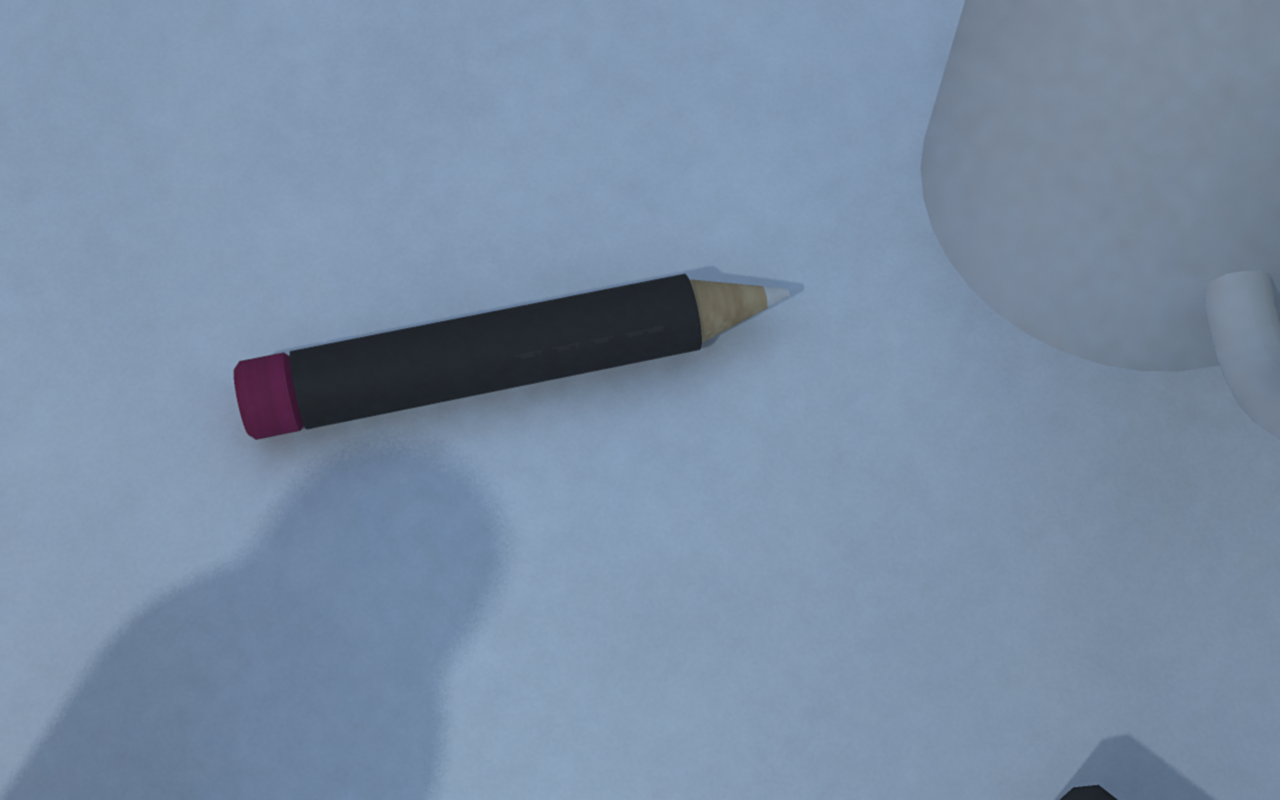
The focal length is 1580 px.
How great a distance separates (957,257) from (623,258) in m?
0.057

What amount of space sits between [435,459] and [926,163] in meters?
0.100

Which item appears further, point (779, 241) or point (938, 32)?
point (938, 32)

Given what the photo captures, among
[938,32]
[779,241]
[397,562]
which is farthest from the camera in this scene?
[938,32]

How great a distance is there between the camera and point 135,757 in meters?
0.234

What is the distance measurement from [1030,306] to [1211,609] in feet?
0.184

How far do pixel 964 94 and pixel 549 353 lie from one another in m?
0.077

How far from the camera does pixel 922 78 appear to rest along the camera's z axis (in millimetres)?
293

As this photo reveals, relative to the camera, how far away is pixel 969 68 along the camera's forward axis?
0.246 metres

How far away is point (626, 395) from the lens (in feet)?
0.861

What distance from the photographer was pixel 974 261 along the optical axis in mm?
267

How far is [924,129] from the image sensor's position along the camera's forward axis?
11.33 inches

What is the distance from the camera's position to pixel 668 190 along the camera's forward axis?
281mm

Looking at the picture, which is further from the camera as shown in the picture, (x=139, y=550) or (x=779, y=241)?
(x=779, y=241)

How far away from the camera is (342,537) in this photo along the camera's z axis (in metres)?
0.250

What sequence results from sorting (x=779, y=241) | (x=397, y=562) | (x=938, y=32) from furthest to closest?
(x=938, y=32) → (x=779, y=241) → (x=397, y=562)

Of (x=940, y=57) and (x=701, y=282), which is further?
(x=940, y=57)

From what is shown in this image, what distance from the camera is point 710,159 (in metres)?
0.284

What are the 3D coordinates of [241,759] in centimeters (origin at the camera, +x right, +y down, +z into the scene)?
(-5.9, 5.3, 23.4)

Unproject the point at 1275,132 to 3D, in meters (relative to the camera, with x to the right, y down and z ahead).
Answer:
(0.083, -0.035, 0.207)

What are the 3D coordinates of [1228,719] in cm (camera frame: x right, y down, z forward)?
(8.9, 4.8, 23.9)

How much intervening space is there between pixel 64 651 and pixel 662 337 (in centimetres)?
10.4

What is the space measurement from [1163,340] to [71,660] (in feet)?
0.587
